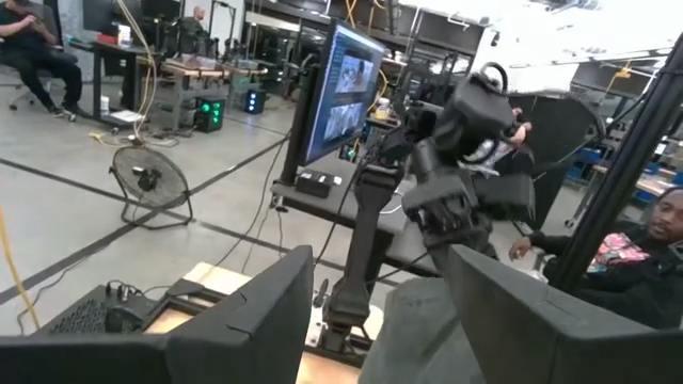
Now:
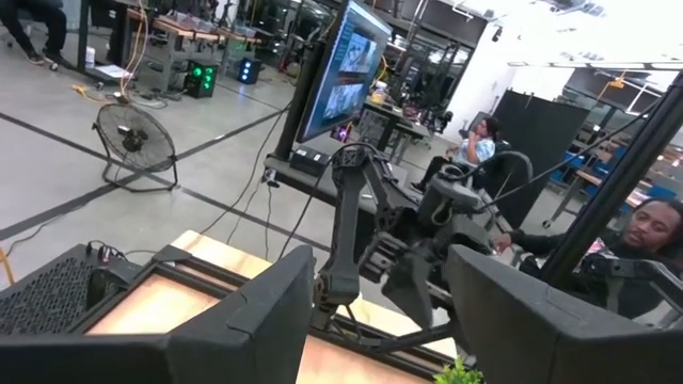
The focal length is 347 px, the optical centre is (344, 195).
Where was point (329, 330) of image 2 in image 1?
[345, 351]
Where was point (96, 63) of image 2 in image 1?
[110, 110]
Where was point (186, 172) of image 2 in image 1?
[201, 205]
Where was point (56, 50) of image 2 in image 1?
[73, 102]
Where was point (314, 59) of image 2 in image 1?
[309, 84]
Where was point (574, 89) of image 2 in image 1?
[581, 83]
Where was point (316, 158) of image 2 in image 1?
[321, 179]
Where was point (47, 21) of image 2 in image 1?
[64, 76]
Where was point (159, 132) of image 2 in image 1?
[172, 169]
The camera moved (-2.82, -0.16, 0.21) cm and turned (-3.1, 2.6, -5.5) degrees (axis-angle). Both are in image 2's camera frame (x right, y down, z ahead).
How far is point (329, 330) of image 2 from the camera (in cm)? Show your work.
In image 1: (345, 351)
Lens distortion: small
With the camera's turn undone = (345, 351) rotated by (3.1, -2.6, 5.5) degrees = (316, 328)
Shift in x = 316 - 329 = -13 px
Pixels from centre = 316 - 344 = -28 px
Depth = (focal length × move right - pixels from centre × move ahead) / shift = (347 × (-2.82) - (-28) × 0.21) / (-13) = (-978.54 - (-5.88)) / (-13) = -972.66 / (-13) = 74.8 cm
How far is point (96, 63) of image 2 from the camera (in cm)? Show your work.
In image 1: (110, 110)
Lens distortion: small
With the camera's turn undone = (110, 110) rotated by (3.1, -2.6, 5.5) degrees = (93, 63)
Shift in x = 93 - 96 = -3 px, too small to triangulate
Depth ≈ 432.8 cm
